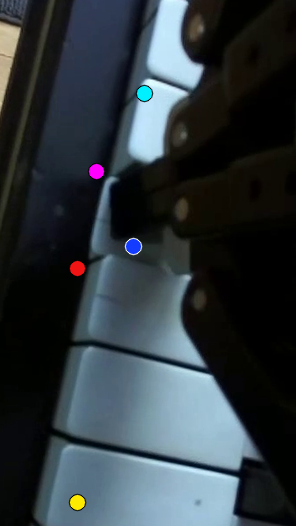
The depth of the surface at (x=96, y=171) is 17.7 cm.
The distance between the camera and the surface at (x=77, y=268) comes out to 17.2 cm.
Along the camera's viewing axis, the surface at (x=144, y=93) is 17.0 cm out.
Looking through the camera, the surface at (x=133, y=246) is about 16.4 cm away.
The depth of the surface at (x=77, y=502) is 14.7 cm.
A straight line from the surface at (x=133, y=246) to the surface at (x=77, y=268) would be 1.8 cm long.
